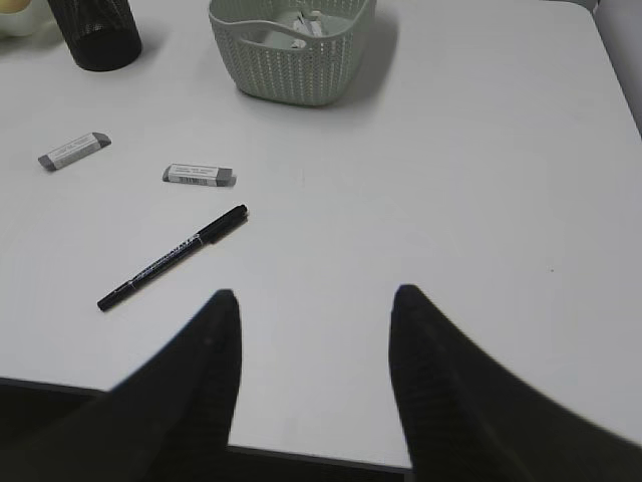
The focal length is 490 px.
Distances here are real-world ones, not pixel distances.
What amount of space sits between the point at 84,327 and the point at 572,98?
0.50 meters

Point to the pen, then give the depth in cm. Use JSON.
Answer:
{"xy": [173, 257], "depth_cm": 39.1}

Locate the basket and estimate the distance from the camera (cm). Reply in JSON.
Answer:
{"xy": [292, 60], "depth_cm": 46.0}

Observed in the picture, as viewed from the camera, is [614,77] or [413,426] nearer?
[413,426]

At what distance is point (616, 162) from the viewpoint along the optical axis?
45.9cm

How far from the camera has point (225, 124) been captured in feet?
1.64

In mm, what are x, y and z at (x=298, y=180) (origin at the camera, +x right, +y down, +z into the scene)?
(-23, -38, 450)

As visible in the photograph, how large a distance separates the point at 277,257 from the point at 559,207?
245mm

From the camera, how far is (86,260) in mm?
399

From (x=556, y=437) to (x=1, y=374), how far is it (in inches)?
15.12

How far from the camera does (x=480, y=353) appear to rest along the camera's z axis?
0.291 ft

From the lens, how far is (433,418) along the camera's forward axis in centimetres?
8.7

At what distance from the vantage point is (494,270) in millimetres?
387

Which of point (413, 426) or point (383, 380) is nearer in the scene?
point (413, 426)

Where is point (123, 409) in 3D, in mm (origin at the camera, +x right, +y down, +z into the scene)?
(-28, 27, 71)

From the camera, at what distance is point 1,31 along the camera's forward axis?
0.58m

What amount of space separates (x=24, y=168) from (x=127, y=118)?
4.13 inches

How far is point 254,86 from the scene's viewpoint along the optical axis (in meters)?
0.51

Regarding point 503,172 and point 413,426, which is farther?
point 503,172
